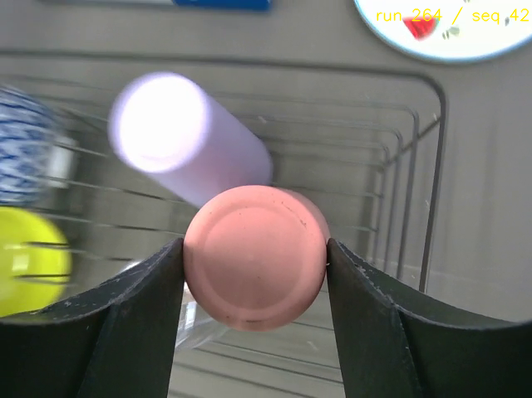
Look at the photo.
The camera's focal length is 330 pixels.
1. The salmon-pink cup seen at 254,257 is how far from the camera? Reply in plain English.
About 5.0 in.
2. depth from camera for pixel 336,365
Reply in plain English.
It's 11.5 in away.
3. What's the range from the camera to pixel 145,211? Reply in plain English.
Pixel 145,211 sits about 13.6 in away.
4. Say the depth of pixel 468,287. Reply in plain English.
Roughly 11.1 in.
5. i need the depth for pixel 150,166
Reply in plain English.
Roughly 7.3 in.
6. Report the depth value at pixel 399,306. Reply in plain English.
Depth: 3.0 in.
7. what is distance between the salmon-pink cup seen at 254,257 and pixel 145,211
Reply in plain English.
Approximately 9.9 in.
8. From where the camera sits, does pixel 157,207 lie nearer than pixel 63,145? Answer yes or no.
no
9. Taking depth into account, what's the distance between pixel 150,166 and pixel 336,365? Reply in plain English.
Close to 9.3 in.
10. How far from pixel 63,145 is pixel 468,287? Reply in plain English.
Just about 15.2 in.
